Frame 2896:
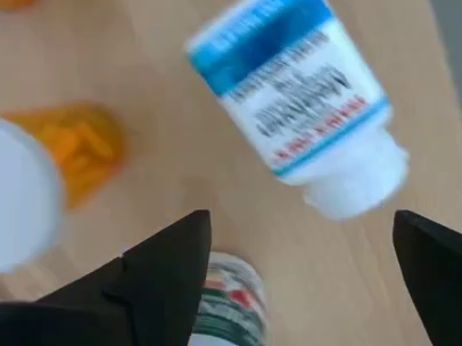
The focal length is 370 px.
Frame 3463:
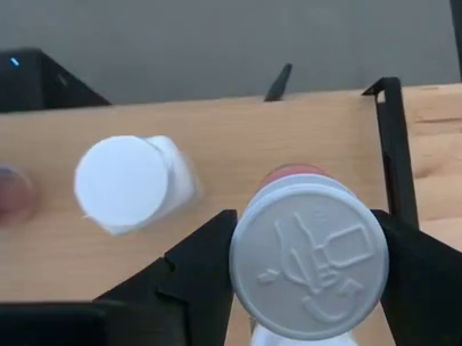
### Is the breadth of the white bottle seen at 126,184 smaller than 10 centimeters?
Yes.

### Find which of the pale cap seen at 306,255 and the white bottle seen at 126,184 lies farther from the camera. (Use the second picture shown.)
Seen from the camera, of the pale cap seen at 306,255 and the white bottle seen at 126,184 the further one is the white bottle.

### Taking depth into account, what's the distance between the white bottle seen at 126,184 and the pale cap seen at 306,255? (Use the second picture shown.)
The real-world distance between the white bottle seen at 126,184 and the pale cap seen at 306,255 is approximately 10.4 centimeters.

